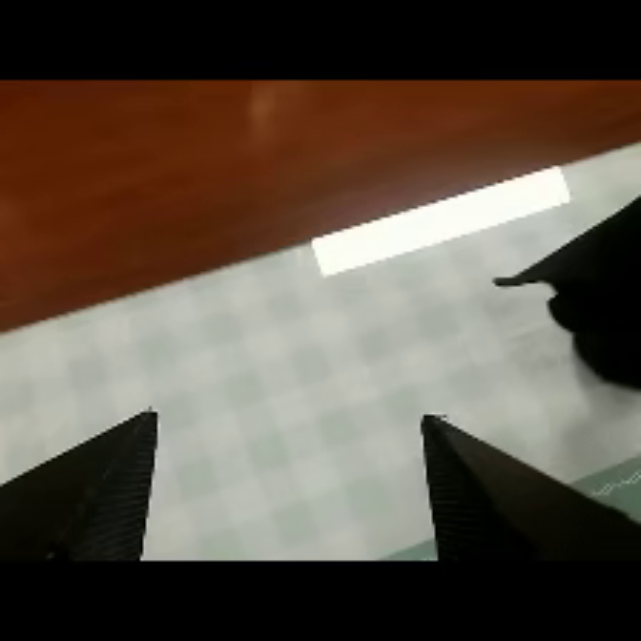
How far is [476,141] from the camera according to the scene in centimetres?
89.4

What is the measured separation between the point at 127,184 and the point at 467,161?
43.1cm

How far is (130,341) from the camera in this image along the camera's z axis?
29.49 inches

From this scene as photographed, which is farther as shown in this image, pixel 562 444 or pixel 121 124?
pixel 121 124

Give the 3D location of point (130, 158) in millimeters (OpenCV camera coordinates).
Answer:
(-214, -220, 872)

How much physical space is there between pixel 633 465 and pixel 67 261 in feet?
2.140

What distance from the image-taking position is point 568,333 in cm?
76.0

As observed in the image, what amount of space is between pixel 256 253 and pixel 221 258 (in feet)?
0.134

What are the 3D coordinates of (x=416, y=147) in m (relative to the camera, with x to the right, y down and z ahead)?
(0.152, -0.238, 0.888)

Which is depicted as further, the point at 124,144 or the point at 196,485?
the point at 124,144

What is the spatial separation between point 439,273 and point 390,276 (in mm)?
56

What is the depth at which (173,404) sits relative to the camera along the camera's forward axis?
0.716 m

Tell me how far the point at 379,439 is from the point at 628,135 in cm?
54.6

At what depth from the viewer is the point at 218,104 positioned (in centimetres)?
91.6

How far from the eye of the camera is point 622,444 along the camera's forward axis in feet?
2.297

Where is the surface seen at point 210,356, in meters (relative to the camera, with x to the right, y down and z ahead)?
(-0.095, 0.027, 0.742)

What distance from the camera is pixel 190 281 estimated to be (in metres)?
0.786

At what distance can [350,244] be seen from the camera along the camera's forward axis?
0.814 metres

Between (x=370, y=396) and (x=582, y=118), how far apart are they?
502mm

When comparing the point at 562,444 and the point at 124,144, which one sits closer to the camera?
the point at 562,444

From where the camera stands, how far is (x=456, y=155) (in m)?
0.883
